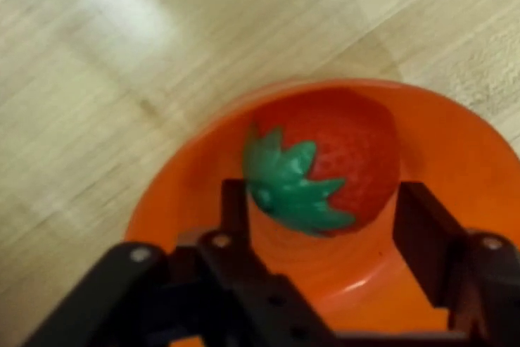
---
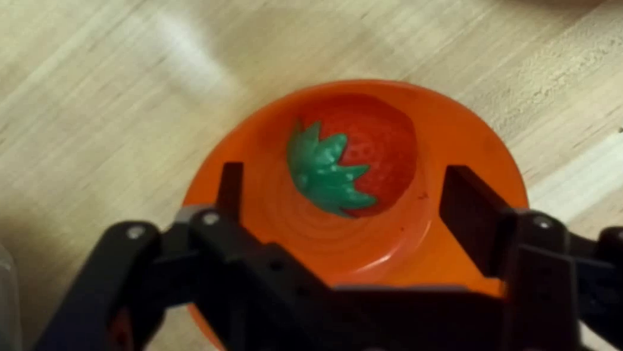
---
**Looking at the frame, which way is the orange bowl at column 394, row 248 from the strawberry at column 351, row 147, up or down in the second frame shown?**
down

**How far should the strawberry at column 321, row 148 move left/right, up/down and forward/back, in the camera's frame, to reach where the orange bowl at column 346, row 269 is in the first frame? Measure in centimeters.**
1.8 centimeters right; 4.5 centimeters down; 4.8 centimeters forward

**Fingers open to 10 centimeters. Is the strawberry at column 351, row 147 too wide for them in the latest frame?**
no

